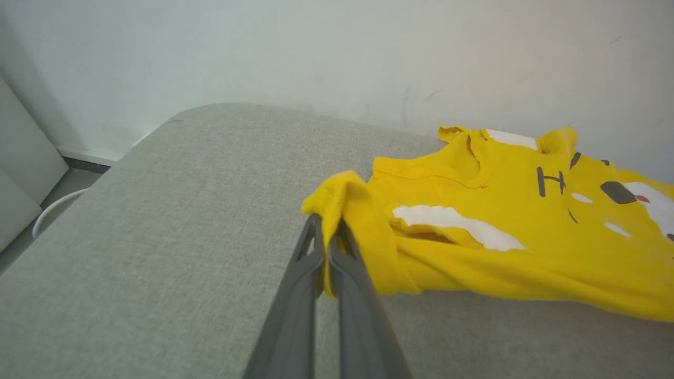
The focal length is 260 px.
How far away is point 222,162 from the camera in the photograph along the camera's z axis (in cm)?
23.5

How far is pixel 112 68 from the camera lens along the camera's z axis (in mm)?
466

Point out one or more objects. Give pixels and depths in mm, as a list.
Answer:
- white wall (315,53): 417 mm

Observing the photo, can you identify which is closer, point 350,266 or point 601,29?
point 350,266

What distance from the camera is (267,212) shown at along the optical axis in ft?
0.636

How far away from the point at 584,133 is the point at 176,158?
0.597 m

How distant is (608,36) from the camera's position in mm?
317

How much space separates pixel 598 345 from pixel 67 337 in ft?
0.980

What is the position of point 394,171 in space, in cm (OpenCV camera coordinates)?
(5.6, -1.1, 24.2)

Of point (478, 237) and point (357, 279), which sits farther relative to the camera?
point (478, 237)

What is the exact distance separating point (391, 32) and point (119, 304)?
0.425 metres

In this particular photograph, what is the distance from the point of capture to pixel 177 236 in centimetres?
17.3

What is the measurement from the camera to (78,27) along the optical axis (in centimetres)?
40.8

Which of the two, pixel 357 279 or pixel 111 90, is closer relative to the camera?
pixel 357 279

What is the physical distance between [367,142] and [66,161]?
30.85 inches

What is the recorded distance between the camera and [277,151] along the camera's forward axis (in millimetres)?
254

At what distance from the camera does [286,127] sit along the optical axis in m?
0.297

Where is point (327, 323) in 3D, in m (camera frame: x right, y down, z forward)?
(-0.004, 0.078, 0.142)
